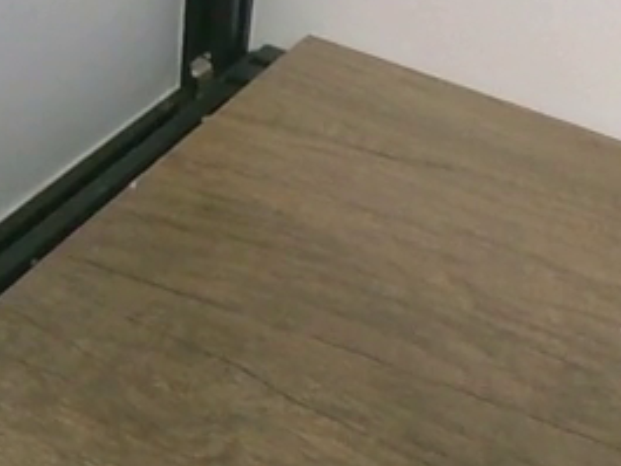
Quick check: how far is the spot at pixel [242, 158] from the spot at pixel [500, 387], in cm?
16.4

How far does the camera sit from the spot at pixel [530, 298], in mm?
364

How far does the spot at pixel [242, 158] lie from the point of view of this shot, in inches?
16.5

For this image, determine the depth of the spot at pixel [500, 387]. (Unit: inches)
12.6

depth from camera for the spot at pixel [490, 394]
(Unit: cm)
31.6

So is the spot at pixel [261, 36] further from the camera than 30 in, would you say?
nope

